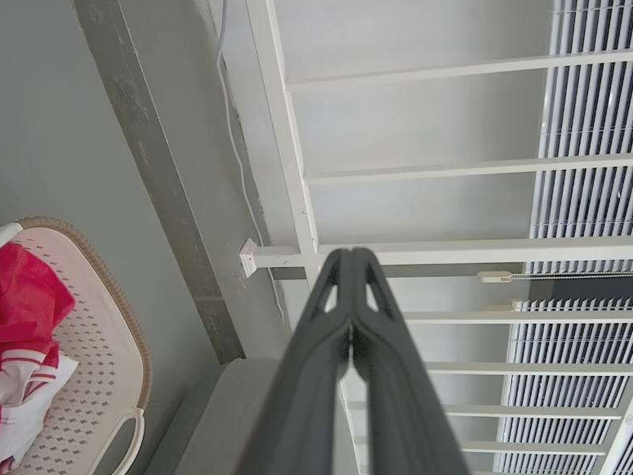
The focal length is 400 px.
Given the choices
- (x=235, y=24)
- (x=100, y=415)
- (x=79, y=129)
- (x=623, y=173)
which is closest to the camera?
(x=100, y=415)

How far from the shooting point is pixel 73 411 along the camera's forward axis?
513 millimetres

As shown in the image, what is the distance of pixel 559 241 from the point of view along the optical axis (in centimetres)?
83.7

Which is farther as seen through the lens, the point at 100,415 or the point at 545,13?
the point at 545,13

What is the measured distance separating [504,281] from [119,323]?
2.831ft

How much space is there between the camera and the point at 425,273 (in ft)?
3.766

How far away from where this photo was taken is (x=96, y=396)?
0.521m

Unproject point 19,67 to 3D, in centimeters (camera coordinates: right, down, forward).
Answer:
(-38.4, -22.0, 51.9)

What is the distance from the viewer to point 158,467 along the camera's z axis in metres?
0.659

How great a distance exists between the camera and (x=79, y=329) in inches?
20.20

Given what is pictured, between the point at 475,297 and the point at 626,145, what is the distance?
1.907 ft

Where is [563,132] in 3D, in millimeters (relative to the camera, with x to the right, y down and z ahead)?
(464, -197, 719)

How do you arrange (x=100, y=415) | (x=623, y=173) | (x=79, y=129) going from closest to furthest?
(x=100, y=415)
(x=79, y=129)
(x=623, y=173)

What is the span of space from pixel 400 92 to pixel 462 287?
579 millimetres

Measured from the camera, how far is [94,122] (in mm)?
639

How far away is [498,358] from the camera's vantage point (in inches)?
46.73

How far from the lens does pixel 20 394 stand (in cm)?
42.1

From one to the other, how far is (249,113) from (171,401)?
2.268 feet

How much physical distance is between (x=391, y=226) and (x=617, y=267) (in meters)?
0.574

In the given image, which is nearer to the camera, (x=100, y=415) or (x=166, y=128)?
(x=100, y=415)

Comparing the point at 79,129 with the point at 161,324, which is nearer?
the point at 79,129

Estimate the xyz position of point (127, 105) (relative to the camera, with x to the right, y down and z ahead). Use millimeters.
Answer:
(-314, -220, 672)

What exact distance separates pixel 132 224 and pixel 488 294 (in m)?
0.860
